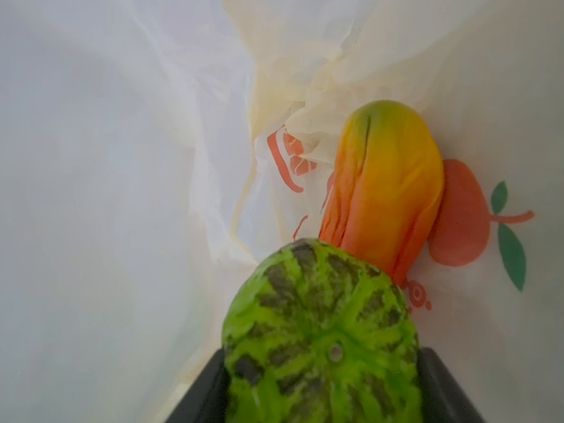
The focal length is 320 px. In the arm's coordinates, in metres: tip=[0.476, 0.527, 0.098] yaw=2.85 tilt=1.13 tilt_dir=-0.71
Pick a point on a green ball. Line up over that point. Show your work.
Green ball: at (321, 319)
Spot straight below the gripper: (487, 315)
Gap right in the image ≈ 0.011 m (measured in the arm's xy plane; from this camera angle, the point appears left of the landing spot)
Gap up in the image ≈ 0.020 m
Image right, in the arm's axes = (cos(yaw), sin(yaw)) = (cos(2.85), sin(2.85)) = (-0.958, 0.287)
Image up, in the arm's axes = (-sin(yaw), cos(yaw)) = (-0.287, -0.958)
Move = gap right × image right + gap up × image up = 0.011 × (-0.958, 0.287) + 0.020 × (-0.287, -0.958) = (-0.016, -0.016) m
Target = tip + move = (0.476, 0.527) + (-0.016, -0.016) = (0.460, 0.511) m
Distance to move = √((-0.016)² + (-0.016)²) = 0.023 m
Lined up already (within 0.02 m)? 0.023 ≥ 0.02, so no
